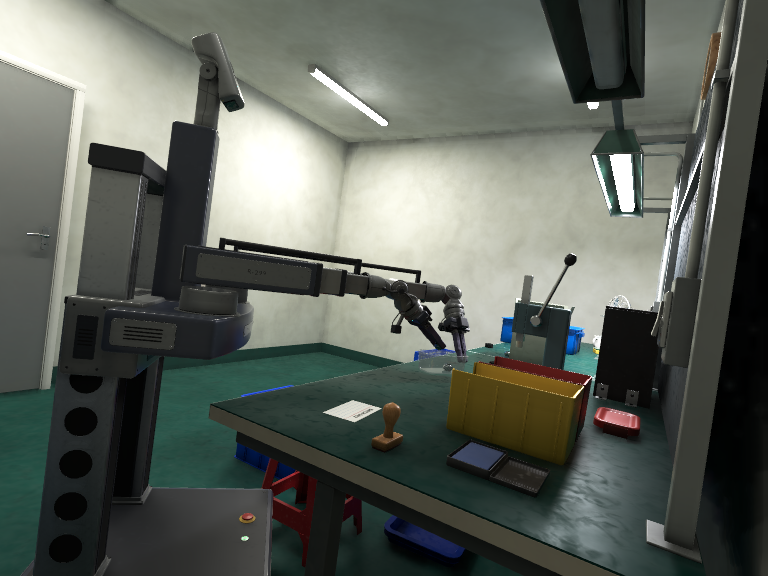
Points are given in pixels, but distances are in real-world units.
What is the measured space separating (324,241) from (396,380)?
13.878 ft

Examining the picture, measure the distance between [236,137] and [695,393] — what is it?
4.230 metres

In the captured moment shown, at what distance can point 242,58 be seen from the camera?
3581 millimetres

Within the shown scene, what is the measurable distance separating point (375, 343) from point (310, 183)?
6.635 ft

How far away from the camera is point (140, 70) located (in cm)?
325.3

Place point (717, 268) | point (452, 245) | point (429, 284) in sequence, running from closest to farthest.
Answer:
point (717, 268), point (429, 284), point (452, 245)

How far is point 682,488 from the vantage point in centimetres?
54.5

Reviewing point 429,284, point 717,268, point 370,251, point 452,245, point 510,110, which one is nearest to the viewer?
point 717,268

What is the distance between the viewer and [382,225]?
5150 millimetres

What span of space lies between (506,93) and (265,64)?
80.28 inches

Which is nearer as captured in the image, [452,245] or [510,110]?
[510,110]

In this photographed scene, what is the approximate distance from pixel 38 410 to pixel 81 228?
4.145 ft

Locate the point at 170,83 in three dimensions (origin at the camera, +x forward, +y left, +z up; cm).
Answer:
(345.8, 171.8, 164.6)

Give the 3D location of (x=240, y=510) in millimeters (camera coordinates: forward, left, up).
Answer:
(1346, 449, -697)

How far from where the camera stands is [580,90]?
1.238m

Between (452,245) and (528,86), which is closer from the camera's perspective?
(528,86)

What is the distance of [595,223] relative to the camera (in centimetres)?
395.8

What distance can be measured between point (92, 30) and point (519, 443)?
374.1 cm

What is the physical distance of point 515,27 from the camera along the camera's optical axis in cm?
267.7

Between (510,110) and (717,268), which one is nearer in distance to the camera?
(717,268)

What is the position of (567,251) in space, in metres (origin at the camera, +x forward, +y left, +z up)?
(4.070, -1.738, 0.346)

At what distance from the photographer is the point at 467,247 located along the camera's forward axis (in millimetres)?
4584

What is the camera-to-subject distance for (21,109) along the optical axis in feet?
8.544
